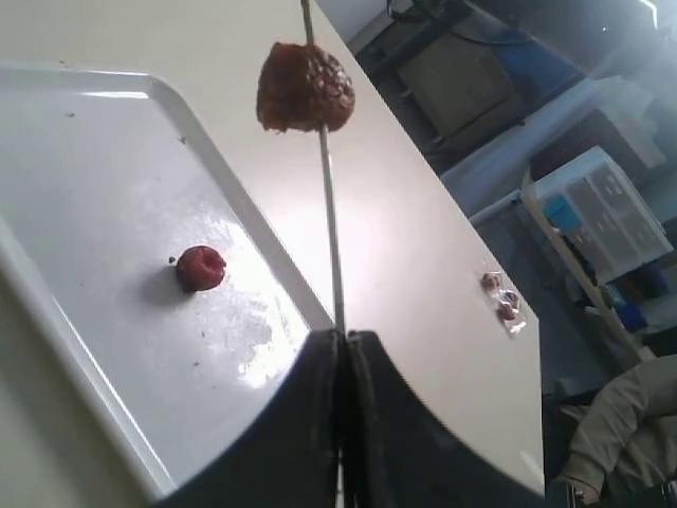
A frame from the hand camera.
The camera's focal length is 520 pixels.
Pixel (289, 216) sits 44.0 centimetres from the camera.
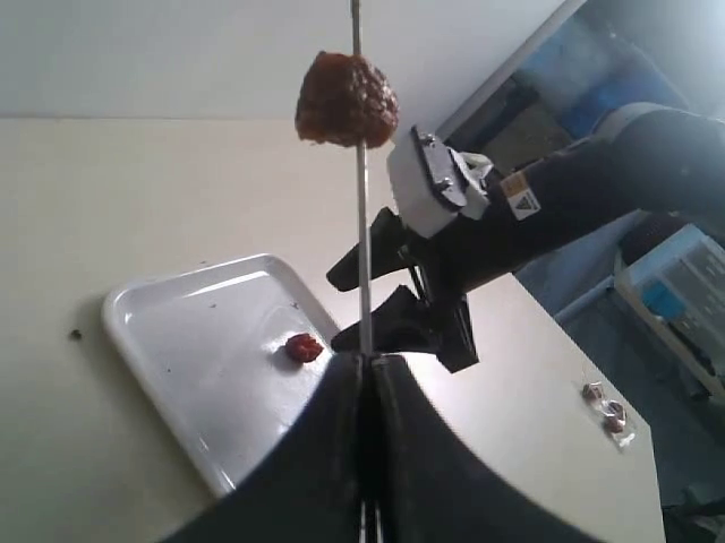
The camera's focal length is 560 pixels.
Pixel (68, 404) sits 28.4 centimetres from the camera.
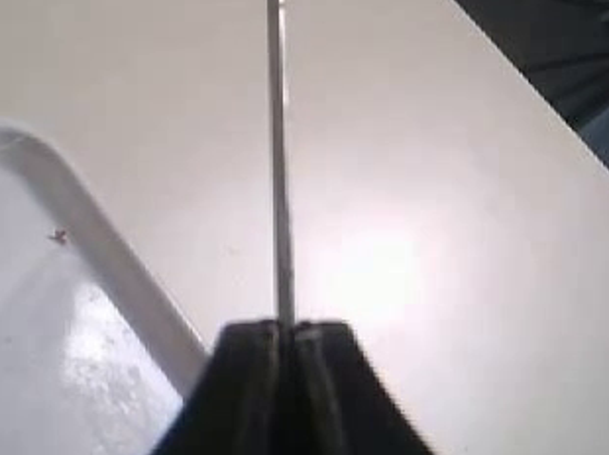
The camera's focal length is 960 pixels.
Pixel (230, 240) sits 44.8 centimetres from the camera.
